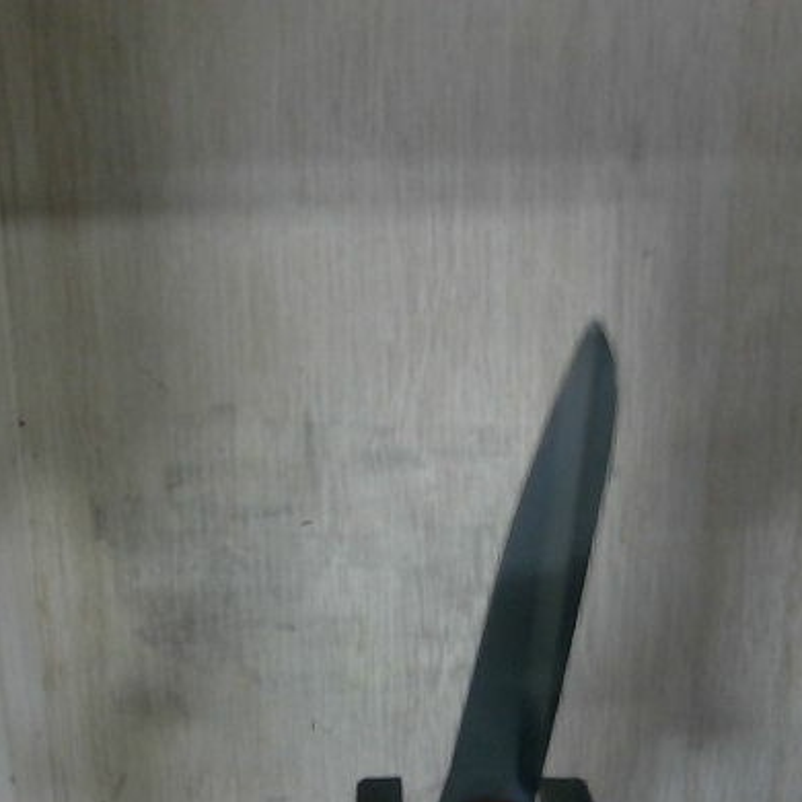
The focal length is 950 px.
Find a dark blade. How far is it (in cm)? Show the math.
Location: (511, 704)
Endpoints: (490, 610), (572, 630)
Size in pixels = √((572 - 490)² + (630 - 610)²) = 84 px
True size ≈ 1.2 cm
Distance from the camera = focal length · true size / size in pixels = 950 · 1.2 / 84 = 13.6 cm
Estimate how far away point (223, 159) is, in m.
0.209
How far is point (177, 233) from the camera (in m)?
0.212
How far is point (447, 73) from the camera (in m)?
0.208
